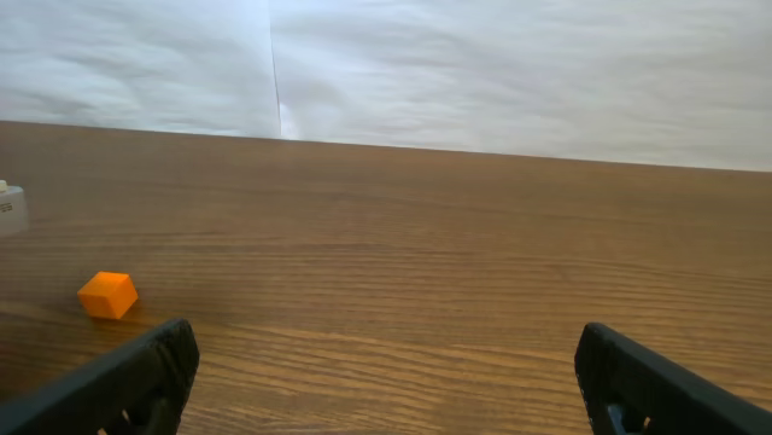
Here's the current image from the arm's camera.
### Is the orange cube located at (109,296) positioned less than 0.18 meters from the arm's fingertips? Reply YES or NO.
NO.

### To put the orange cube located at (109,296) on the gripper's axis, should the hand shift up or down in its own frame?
Down.

